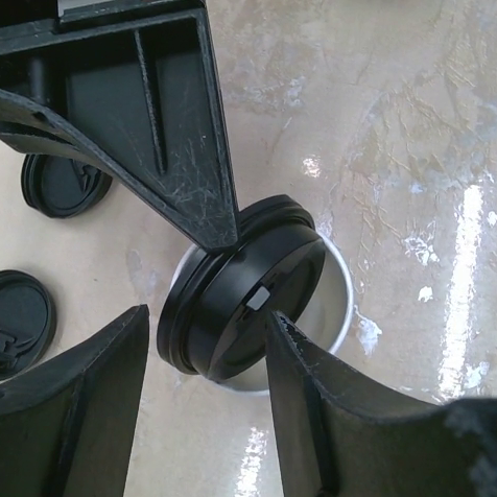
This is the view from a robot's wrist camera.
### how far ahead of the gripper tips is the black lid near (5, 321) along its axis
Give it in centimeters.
10.9 centimeters

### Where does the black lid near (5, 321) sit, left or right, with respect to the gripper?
Left

